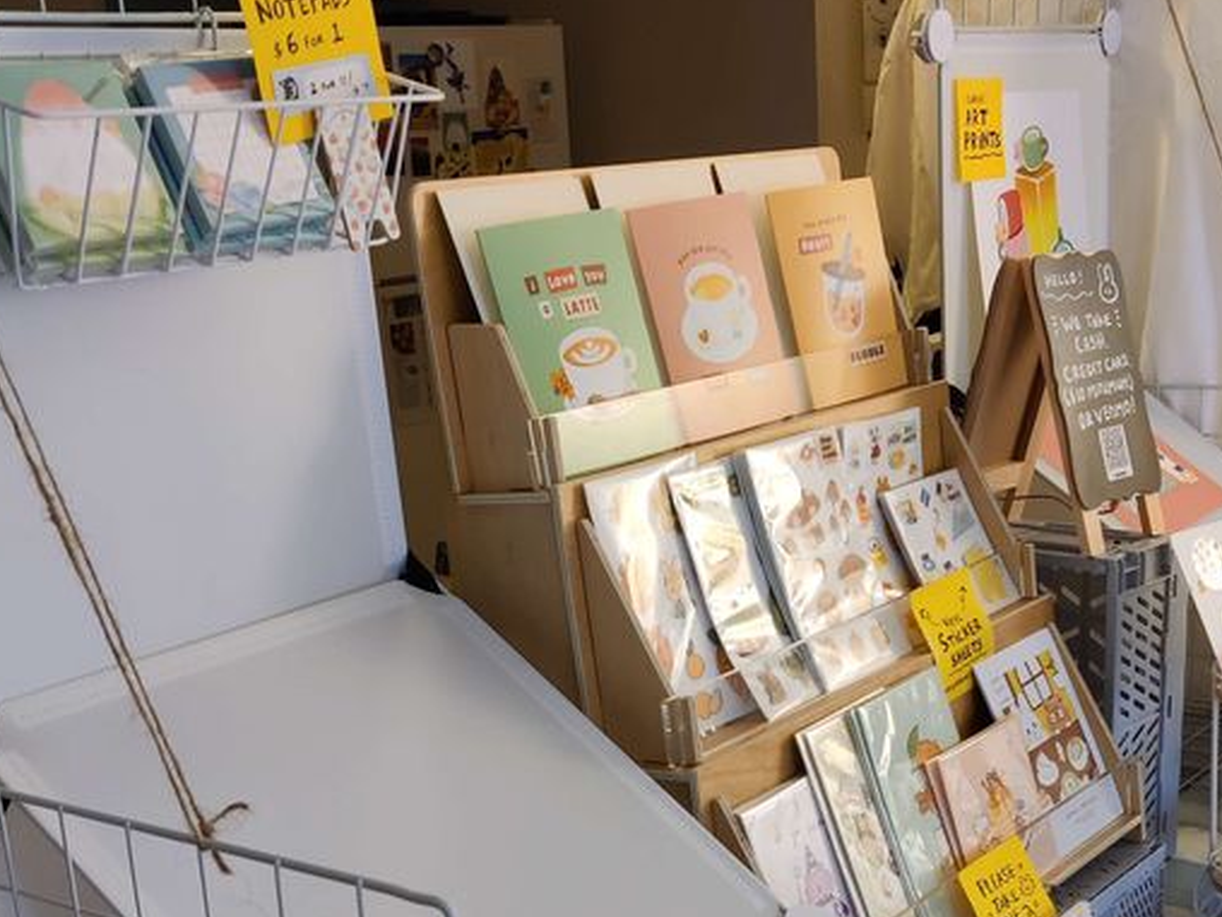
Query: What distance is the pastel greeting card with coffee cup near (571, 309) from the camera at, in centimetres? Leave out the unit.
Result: 142.3
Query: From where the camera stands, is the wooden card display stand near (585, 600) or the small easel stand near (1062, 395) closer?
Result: wooden card display stand
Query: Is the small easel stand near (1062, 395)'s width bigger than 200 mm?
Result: no
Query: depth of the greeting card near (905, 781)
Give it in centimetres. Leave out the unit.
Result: 148.0
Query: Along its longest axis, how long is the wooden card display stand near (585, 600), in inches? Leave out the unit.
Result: 20.5
